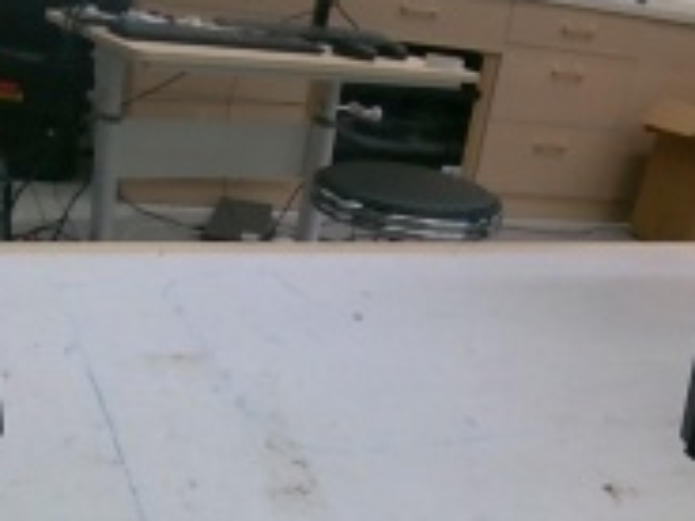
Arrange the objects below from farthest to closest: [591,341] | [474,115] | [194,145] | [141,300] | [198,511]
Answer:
1. [474,115]
2. [194,145]
3. [591,341]
4. [141,300]
5. [198,511]

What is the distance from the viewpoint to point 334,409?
0.333 m

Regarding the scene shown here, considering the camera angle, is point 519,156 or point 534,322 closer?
point 534,322

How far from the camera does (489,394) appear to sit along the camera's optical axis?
0.369 meters

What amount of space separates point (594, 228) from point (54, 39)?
7.025ft

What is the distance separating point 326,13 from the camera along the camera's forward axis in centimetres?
211.7

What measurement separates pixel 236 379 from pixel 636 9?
10.069 ft

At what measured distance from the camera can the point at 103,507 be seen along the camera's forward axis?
0.249m

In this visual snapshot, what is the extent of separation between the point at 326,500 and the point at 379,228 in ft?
3.319

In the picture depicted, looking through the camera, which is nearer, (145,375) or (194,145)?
(145,375)

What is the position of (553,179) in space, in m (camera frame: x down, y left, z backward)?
(-0.309, -0.772, -3.217)

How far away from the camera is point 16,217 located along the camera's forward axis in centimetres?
235.7

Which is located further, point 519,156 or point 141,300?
point 519,156

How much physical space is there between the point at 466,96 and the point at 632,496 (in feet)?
9.291

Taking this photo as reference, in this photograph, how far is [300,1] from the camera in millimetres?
2653

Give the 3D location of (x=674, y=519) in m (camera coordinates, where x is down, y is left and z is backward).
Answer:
(0.091, -0.114, -0.301)

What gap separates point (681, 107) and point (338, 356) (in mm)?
3099

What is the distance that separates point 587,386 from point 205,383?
178mm

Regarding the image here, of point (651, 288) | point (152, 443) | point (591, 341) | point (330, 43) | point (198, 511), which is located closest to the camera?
point (198, 511)

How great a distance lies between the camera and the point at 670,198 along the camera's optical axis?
3.164 metres

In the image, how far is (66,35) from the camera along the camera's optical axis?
2644 millimetres

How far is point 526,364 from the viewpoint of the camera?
405 mm

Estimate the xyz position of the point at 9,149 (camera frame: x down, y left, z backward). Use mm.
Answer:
(-375, 1138, -2655)
